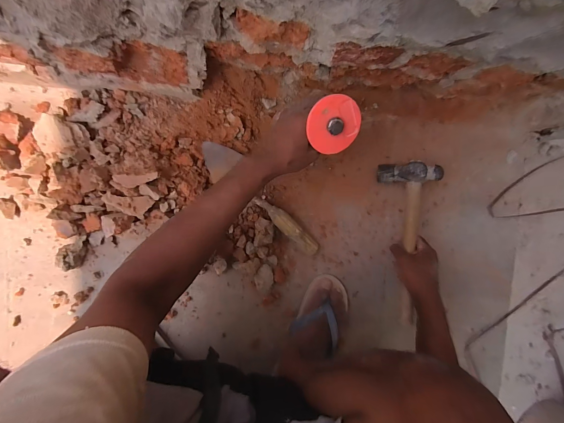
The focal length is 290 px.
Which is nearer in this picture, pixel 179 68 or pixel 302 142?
pixel 302 142

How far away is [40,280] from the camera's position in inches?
22.67

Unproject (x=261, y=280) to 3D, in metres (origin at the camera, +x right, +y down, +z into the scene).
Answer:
(-0.041, 0.142, 0.586)

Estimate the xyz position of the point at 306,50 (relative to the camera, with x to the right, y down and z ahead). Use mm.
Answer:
(39, -249, 444)

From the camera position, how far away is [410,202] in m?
0.55

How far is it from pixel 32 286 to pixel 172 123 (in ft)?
1.40

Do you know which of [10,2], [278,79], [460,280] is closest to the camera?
[10,2]

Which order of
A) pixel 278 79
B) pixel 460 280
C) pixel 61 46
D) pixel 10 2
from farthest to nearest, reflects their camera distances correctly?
1. pixel 460 280
2. pixel 278 79
3. pixel 61 46
4. pixel 10 2

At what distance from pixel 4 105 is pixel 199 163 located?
36.8 centimetres

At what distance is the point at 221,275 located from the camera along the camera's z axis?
60.5cm

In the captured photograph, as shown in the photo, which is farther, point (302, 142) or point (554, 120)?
point (554, 120)

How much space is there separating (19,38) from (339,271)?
2.133ft

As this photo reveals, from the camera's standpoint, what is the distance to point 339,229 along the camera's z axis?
2.007ft

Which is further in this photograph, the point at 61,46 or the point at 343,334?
the point at 343,334

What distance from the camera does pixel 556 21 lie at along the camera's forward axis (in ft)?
1.05

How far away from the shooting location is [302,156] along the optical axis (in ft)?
1.33

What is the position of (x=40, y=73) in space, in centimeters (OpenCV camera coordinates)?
(-40.7, -23.2, 49.1)

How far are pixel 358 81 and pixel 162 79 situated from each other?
0.36 m

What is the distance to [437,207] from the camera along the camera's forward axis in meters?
0.62

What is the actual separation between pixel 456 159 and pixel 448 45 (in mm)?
283

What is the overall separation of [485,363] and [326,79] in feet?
2.39

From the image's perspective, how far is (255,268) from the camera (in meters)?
0.59

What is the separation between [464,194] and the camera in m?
0.62
